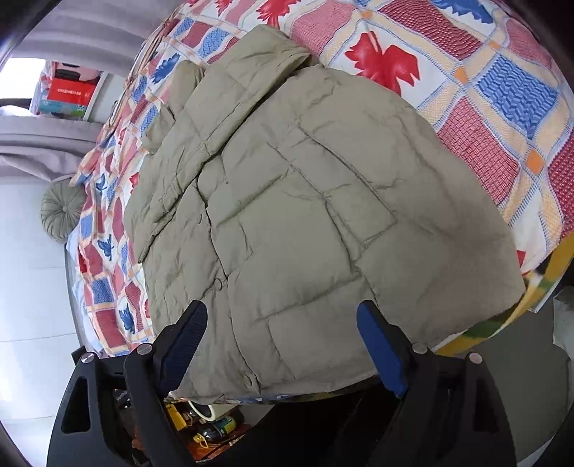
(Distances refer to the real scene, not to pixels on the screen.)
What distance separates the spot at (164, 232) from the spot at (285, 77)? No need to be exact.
It comes to 33 cm.
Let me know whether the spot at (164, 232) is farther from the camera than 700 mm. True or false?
false
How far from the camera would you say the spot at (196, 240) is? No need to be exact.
The camera is 29 cm from the spot at (196, 240).
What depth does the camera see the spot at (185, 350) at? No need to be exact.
Its depth is about 8 cm.
